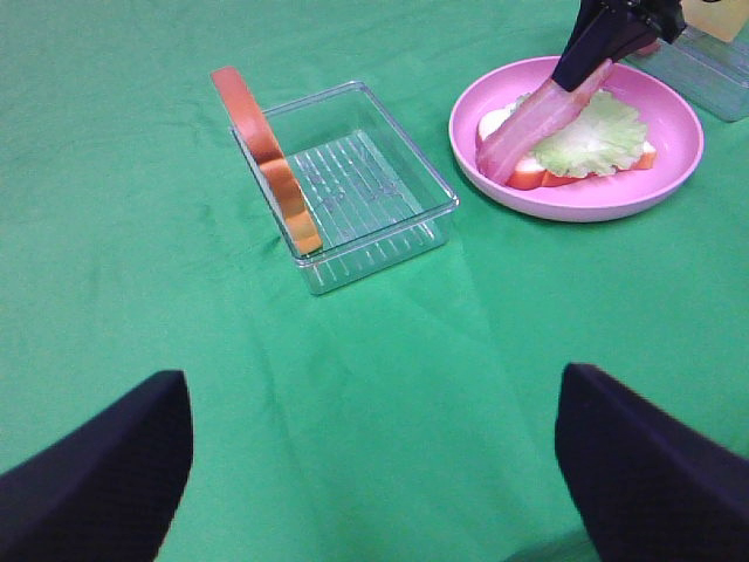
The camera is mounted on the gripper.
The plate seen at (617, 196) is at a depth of forty-eight centimetres.
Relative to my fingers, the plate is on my right.
